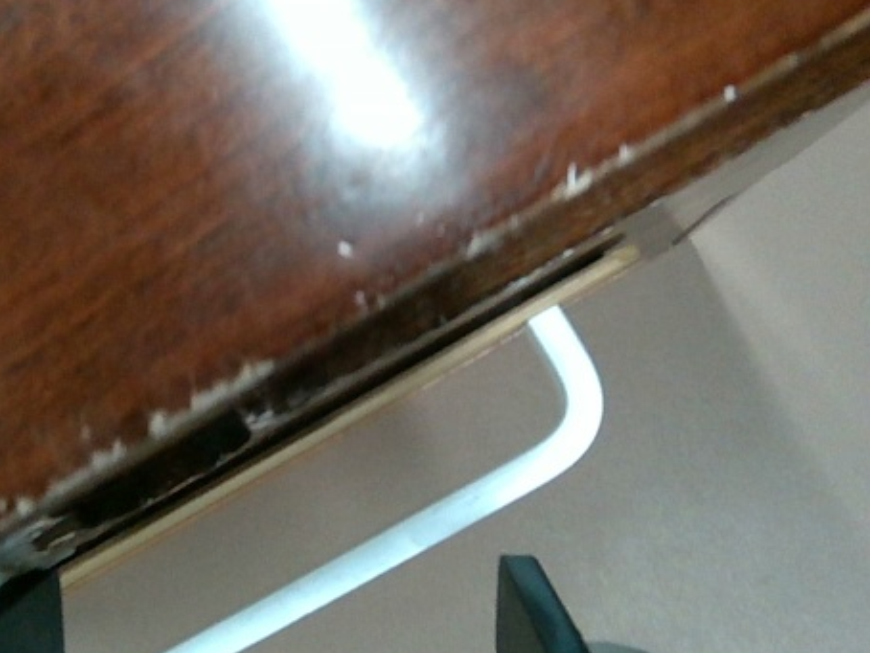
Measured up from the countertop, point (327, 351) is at 0.000m.
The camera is 0.104m above the countertop.
